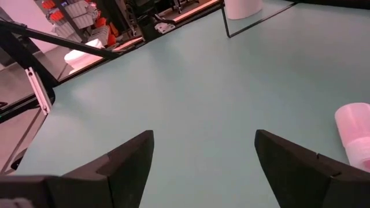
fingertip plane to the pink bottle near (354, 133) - 5.6 cm
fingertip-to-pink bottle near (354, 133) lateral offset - 14.5 cm right
